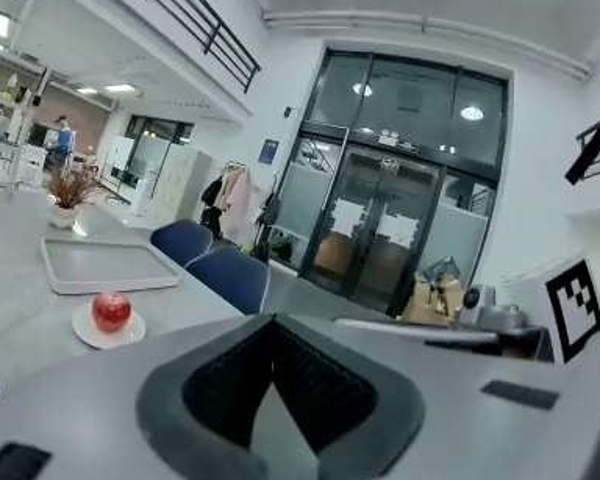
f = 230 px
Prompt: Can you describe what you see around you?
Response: I'm in a bright indoor space with white walls and tall, dark-framed glass doors. To the left is a pale table holding an apple on a small white plate, a grey tray and a potted plant, with chairs alongside. Further back there are clothes on a rack, pale lockers and a person in the distance.

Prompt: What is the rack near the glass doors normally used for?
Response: It's normally used for hanging up coats and other clothes.

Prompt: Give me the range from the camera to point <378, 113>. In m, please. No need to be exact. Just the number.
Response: 3.7

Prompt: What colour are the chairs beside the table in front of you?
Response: The chairs are dark blue.

